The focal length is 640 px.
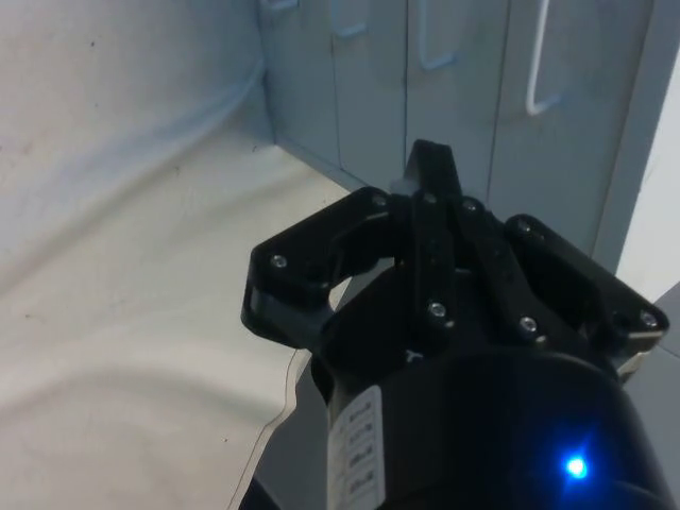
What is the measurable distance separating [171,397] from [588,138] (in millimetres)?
503

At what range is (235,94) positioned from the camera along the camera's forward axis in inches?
21.36

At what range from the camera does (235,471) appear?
80.7cm

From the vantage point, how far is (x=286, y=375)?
0.772 meters

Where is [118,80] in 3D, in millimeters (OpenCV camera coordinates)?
(-164, -136, 477)

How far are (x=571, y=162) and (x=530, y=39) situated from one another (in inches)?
2.53

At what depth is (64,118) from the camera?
46.4 centimetres

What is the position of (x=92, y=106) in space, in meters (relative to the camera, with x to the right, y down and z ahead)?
(-0.181, -0.116, 0.474)

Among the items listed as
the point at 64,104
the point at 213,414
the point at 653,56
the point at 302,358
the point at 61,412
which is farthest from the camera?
the point at 302,358

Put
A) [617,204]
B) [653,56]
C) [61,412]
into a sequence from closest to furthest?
[653,56], [617,204], [61,412]

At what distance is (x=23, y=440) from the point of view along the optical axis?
0.577m

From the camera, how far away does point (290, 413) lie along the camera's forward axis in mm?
789

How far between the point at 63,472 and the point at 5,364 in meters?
0.152

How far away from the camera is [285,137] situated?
1.899 feet

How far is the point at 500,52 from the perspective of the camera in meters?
0.339

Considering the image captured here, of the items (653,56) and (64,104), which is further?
(64,104)

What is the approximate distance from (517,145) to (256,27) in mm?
269

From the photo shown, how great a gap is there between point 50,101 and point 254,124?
0.173 meters

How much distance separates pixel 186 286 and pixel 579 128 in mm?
403

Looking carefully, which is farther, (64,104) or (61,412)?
(61,412)

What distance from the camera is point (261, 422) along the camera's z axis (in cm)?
78.4

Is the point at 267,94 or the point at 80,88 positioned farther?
the point at 267,94

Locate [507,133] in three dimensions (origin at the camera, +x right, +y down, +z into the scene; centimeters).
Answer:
(9.2, -7.4, 36.1)
